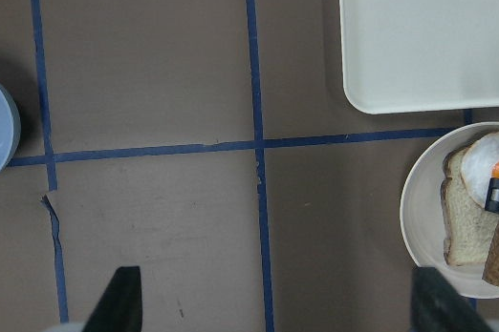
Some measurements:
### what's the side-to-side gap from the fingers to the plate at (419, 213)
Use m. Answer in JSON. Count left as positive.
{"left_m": -0.191}

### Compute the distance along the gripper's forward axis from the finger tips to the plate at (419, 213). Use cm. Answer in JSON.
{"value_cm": 34.0}

